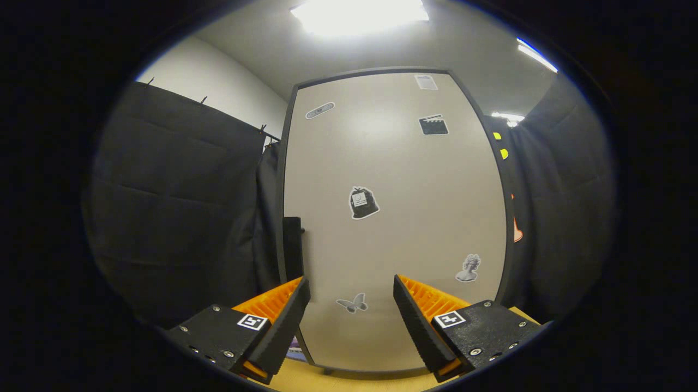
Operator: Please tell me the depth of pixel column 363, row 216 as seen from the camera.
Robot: Its depth is about 24.7 cm.
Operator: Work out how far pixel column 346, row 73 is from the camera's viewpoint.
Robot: It's 31.3 cm away.
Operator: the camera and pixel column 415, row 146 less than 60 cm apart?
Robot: Yes.
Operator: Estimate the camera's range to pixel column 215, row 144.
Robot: Maybe 75.8 cm.
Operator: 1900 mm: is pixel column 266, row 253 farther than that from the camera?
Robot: No.
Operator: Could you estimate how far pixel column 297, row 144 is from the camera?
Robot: Approximately 29.3 cm.
